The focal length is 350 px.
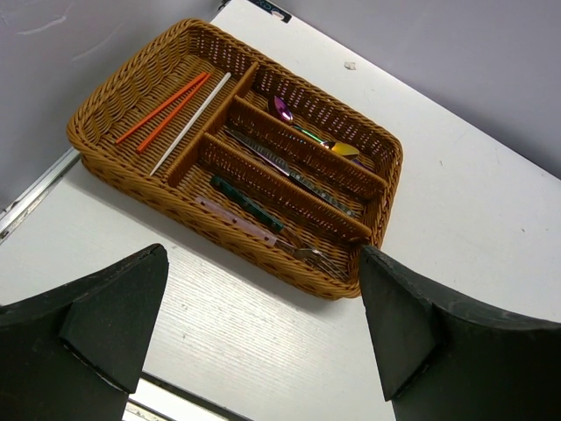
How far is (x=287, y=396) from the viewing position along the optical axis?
38.6cm

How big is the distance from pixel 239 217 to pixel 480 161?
55.3 cm

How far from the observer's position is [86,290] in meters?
0.092

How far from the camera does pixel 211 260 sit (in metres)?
0.425

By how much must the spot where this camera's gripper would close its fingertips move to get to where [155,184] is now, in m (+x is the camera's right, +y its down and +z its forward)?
(-0.123, -0.049, 0.224)

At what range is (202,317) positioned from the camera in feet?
1.287

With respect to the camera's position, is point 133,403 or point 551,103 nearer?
point 133,403

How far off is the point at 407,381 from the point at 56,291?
0.099 meters

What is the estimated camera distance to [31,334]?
6.8 centimetres

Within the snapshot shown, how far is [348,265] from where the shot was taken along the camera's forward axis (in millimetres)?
471

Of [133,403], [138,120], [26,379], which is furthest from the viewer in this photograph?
[138,120]

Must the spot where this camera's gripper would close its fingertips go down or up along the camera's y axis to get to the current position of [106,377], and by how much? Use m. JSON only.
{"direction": "down", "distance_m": 0.030}

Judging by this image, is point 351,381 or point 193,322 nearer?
point 193,322

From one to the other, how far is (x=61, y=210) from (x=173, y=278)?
0.148m

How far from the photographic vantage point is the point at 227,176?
47.5 centimetres

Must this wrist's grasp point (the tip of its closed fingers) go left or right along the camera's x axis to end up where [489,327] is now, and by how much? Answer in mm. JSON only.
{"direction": "right", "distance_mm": 43}

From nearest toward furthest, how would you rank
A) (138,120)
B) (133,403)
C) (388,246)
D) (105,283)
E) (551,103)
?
(105,283) → (133,403) → (138,120) → (388,246) → (551,103)

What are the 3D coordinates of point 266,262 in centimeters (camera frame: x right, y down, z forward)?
(-0.9, 5.8, 41.0)

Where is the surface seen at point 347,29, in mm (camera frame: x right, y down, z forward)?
(152, -380, 704)

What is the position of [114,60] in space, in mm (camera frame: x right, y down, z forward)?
(-217, -208, 464)

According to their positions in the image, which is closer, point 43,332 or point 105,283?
point 43,332

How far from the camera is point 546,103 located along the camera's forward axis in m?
0.684

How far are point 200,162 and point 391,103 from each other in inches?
17.03

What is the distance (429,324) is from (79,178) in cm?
43.6

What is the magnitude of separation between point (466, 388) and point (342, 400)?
15.26 inches

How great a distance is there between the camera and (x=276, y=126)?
48.9cm

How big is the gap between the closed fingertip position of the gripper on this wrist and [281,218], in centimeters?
32.7
